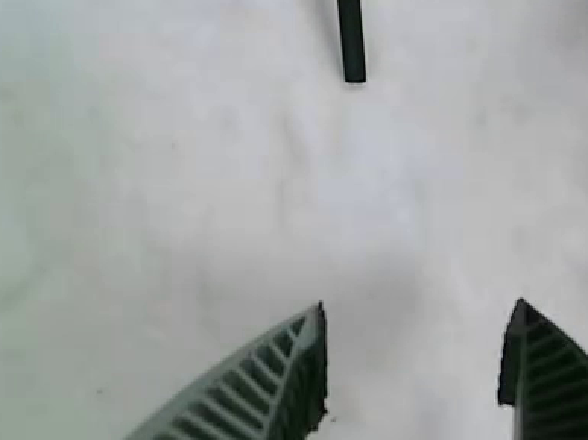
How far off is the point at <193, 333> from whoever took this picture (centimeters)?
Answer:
roughly 16.5 centimeters
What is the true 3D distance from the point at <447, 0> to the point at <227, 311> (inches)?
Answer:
roughly 3.4 inches
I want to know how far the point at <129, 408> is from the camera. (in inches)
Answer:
roughly 6.6 inches
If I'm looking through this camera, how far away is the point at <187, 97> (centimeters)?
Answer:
roughly 16.6 centimeters
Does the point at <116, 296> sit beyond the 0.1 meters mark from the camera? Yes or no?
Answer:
yes
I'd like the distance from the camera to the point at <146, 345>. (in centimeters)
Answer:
roughly 16.8 centimeters
